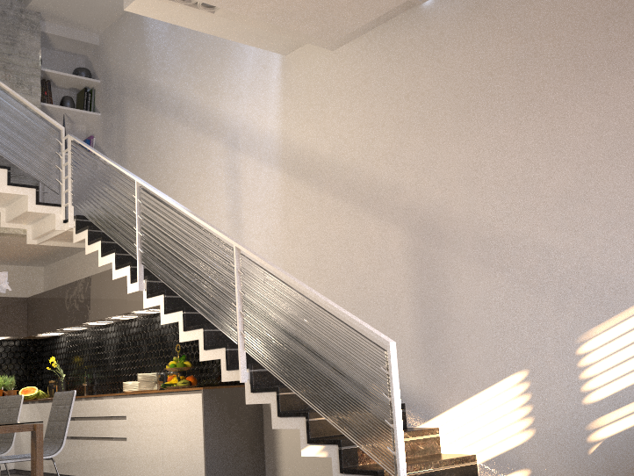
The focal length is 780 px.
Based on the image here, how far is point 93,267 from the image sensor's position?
965cm

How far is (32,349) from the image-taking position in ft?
34.7

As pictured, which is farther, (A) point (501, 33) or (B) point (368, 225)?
(B) point (368, 225)

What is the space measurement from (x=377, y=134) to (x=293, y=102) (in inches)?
44.4

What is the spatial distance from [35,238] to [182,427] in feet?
10.8

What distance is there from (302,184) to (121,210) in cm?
174

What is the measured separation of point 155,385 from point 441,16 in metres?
4.71

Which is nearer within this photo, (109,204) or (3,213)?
(109,204)

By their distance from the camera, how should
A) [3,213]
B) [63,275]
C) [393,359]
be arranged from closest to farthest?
1. [393,359]
2. [3,213]
3. [63,275]

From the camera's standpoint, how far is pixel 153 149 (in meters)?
8.69

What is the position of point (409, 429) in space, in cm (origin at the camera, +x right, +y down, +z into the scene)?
(62, 129, 525)

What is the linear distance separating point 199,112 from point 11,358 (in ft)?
15.6

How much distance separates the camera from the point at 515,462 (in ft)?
15.8

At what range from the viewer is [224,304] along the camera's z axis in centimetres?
570

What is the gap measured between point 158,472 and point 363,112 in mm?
3636

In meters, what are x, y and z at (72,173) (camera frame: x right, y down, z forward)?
(-2.53, -0.67, 8.00)

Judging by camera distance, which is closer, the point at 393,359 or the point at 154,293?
the point at 393,359

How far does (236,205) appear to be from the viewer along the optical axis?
7.35 m

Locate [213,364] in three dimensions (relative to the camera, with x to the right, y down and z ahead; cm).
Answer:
(-99, 121, 742)

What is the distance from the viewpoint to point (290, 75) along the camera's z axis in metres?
6.86

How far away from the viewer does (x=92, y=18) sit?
957cm

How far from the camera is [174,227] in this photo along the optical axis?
20.8 feet

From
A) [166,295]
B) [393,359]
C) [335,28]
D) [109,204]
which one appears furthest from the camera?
[109,204]
